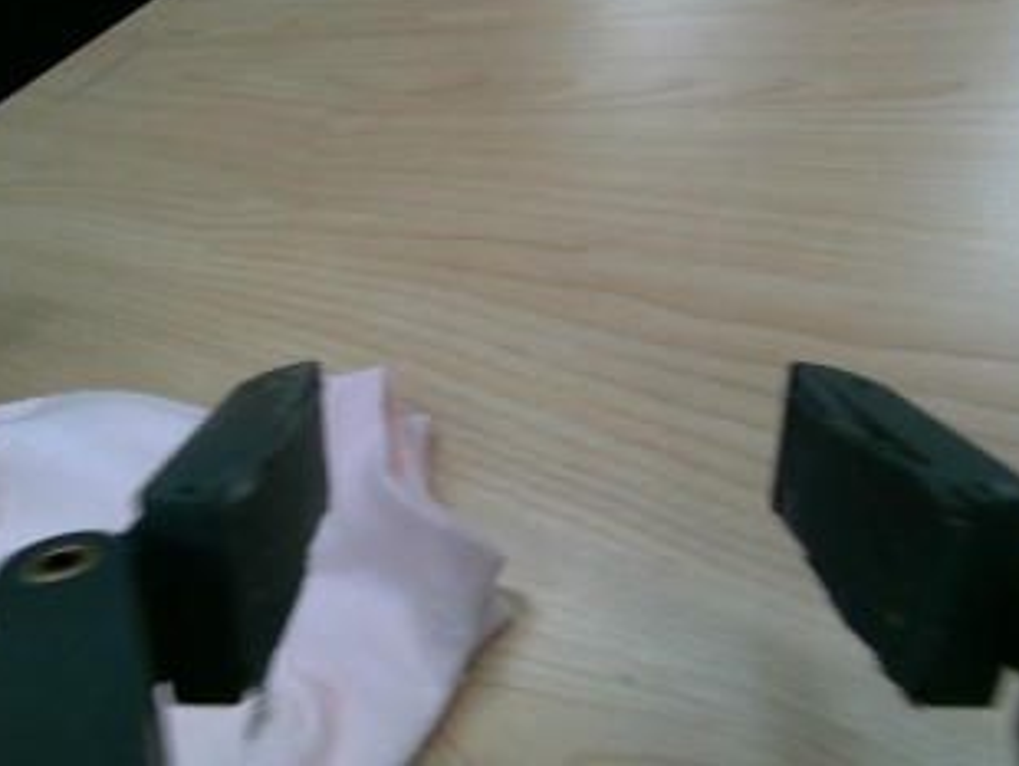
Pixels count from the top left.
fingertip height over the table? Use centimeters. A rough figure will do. 5 cm.
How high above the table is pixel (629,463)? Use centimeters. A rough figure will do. 0 cm.
